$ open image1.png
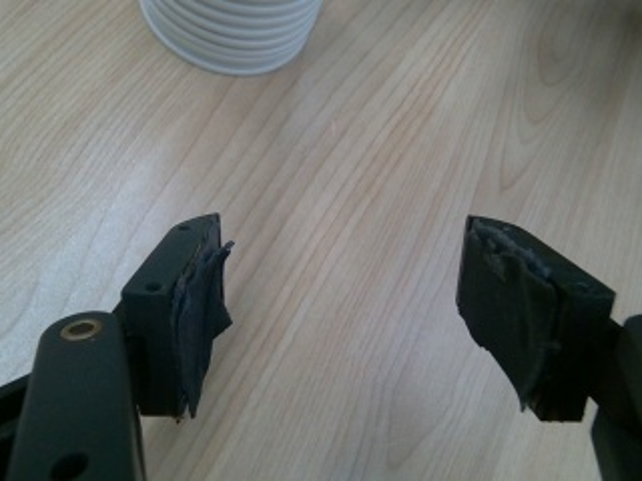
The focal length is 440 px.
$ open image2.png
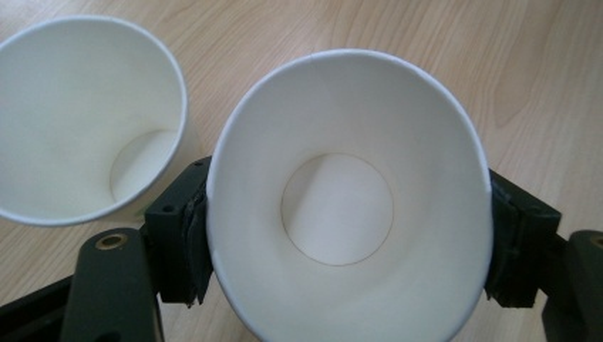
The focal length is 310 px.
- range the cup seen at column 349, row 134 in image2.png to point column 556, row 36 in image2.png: 0.21 m
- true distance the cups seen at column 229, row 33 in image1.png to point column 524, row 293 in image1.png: 0.13 m
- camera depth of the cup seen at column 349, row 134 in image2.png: 0.12 m
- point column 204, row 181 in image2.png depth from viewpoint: 0.08 m
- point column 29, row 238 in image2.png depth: 0.16 m
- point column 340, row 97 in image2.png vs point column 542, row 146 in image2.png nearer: point column 340, row 97 in image2.png
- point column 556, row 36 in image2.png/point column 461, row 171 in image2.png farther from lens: point column 556, row 36 in image2.png
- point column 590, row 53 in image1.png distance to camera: 0.25 m
